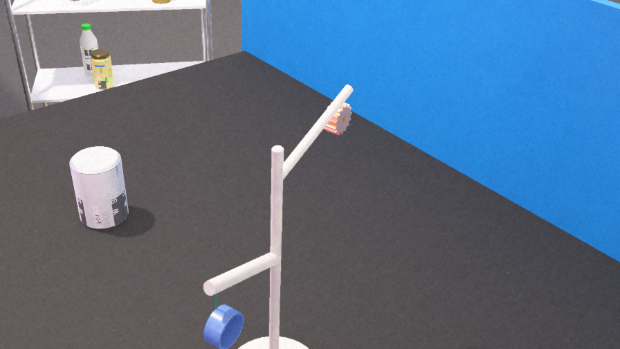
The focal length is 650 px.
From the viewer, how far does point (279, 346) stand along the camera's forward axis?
810 millimetres

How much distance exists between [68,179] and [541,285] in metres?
0.783

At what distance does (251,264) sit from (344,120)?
0.619ft

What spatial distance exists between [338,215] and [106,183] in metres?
0.367

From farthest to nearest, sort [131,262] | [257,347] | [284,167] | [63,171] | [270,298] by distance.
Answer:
[63,171]
[131,262]
[257,347]
[270,298]
[284,167]

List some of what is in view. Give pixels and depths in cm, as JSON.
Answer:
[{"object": "gear", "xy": [340, 120], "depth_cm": 69.3}, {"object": "cap", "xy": [219, 324], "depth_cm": 59.5}, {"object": "can", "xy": [99, 187], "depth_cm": 95.8}]

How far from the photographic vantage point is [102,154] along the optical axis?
38.60 inches

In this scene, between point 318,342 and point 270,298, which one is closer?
point 270,298

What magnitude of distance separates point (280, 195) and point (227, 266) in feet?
1.158

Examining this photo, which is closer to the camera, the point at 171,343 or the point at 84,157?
the point at 171,343

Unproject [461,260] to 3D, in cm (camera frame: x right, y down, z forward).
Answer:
(22.9, 13.0, 98.1)

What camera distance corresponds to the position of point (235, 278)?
0.605 m

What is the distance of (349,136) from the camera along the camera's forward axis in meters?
1.273

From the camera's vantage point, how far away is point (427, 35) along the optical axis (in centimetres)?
113.6

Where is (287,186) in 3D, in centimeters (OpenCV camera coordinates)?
(-3.9, 2.1, 112.3)

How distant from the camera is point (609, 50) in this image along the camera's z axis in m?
0.896

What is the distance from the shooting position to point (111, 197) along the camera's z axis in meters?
0.978

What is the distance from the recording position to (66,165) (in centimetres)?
114.7
